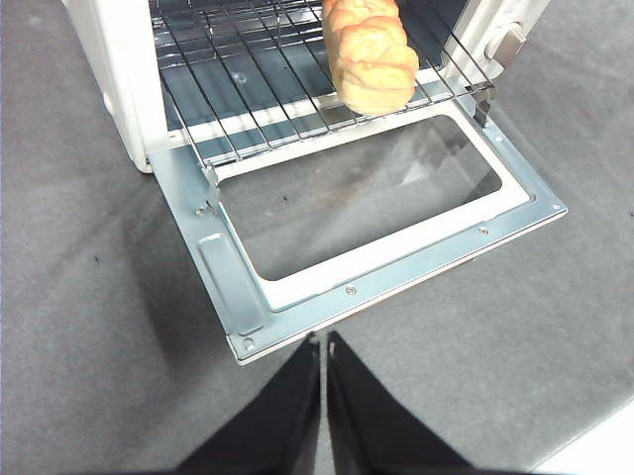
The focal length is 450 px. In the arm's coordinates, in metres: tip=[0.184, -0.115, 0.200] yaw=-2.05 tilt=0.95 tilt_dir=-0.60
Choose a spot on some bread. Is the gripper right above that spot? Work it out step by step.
Bread: pixel (372, 63)
Spot straight below the gripper: (276, 439)
Gap right in the picture ≈ 0.042 m
Gap up in the picture ≈ 0.212 m
Picture right, in the arm's axes = (cos(yaw), sin(yaw)) = (cos(-2.05), sin(-2.05)) = (-0.461, -0.887)
Picture up, in the arm's axes = (-sin(yaw), cos(yaw)) = (0.887, -0.461)
Move = gap right × picture right + gap up × picture up = 0.042 × (-0.461, -0.887) + 0.212 × (0.887, -0.461) = (0.169, -0.135) m
New position = tip + move = (0.184, -0.115) + (0.169, -0.135) = (0.353, -0.250) m
Distance to move = √(0.169² + (-0.135)²) = 0.216 m
Lined up (within 0.02 m)? 0.216 ≥ 0.02, so no
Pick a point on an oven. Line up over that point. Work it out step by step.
Oven: pixel (315, 208)
Spot straight below the gripper: (276, 439)
Gap right in the picture ≈ 0.021 m
Gap up in the picture ≈ 0.176 m
Picture right, in the arm's axes = (cos(yaw), sin(yaw)) = (cos(-2.05), sin(-2.05)) = (-0.461, -0.887)
Picture up, in the arm's axes = (-sin(yaw), cos(yaw)) = (0.887, -0.461)
Move = gap right × picture right + gap up × picture up = 0.021 × (-0.461, -0.887) + 0.176 × (0.887, -0.461) = (0.146, -0.100) m
New position = tip + move = (0.184, -0.115) + (0.146, -0.100) = (0.330, -0.215) m
Distance to move = √(0.146² + (-0.100)²) = 0.177 m
Already lined up (within 0.02 m)? 0.177 ≥ 0.02, so no
